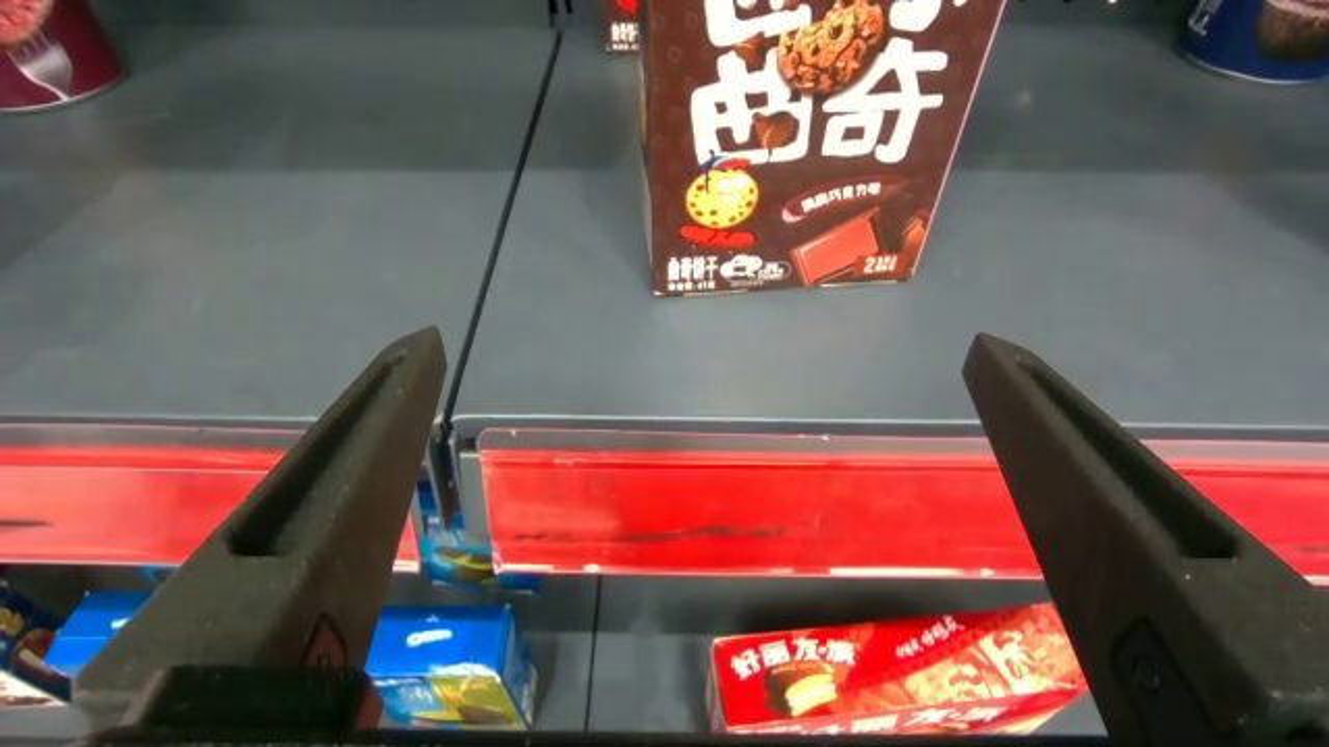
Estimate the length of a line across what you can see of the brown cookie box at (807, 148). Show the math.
Physical size ≈ 9.3 cm
Edge pixels: (644, 148), (956, 148)
Size in pixels = 956 - 644 = 312 px
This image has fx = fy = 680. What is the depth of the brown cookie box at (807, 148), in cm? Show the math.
Distance from the camera = focal length * physical size / size in pixels = 680 * 9.3 / 312 = 20.3 cm
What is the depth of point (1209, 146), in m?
0.290
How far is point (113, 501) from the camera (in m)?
0.207
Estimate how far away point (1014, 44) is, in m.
0.353
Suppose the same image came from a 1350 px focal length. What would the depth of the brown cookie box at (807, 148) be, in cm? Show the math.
Distance from the camera = focal length * physical size / size in pixels = 1350 * 9.3 / 312 = 40.2 cm
